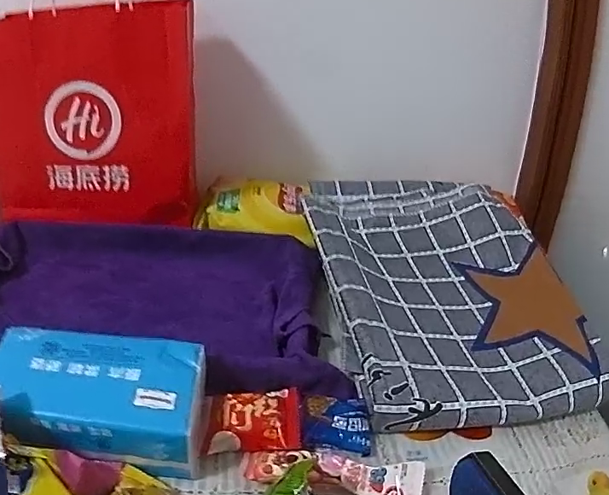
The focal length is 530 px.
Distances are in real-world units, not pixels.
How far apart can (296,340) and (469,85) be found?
45.0 centimetres

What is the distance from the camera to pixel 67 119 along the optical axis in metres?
0.50

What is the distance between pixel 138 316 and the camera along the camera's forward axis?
18.41 inches

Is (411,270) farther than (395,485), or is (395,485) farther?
(411,270)

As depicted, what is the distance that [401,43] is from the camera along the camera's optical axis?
0.63 metres

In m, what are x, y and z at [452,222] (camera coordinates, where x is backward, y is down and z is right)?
(-0.596, -0.031, 0.173)

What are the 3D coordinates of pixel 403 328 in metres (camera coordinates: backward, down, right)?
(-0.452, 0.069, 0.087)

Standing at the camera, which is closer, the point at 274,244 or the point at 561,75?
the point at 274,244

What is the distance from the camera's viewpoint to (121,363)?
13.04 inches

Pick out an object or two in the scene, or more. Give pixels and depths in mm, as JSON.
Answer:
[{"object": "purple cloth tray", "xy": [132, 294], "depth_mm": 498}, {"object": "blue tissue pack", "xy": [98, 395], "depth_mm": 306}, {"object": "folded checked cloth", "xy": [439, 303], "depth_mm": 505}, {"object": "yellow snack bag", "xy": [258, 208], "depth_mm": 600}]

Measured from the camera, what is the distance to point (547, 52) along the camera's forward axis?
636 millimetres

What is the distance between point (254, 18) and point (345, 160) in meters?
0.22

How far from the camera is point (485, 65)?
2.145 feet

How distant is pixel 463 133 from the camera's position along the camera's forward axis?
2.282 feet

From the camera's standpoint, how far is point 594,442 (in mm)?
391

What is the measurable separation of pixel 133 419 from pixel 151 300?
208 mm

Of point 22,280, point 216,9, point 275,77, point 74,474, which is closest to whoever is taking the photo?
point 74,474

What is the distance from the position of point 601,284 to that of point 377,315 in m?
0.36
